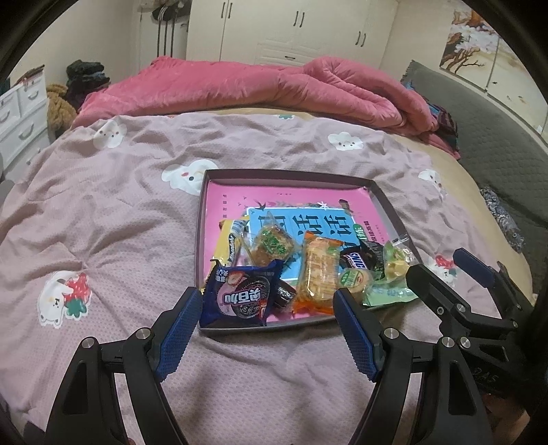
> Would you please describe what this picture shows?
An open box holding several wrapped snacks sits on a bed with pale floral bedding, with black gripper parts visible at the lower edge and right side of the view.
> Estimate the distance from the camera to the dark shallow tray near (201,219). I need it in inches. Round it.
10 inches from the camera.
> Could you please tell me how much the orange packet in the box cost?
Can't tell from the photo.
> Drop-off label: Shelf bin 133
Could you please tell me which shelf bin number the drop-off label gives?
Shelf bin 133
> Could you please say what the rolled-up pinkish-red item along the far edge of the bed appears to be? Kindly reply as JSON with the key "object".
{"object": "blanket"}
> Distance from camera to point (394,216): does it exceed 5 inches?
yes
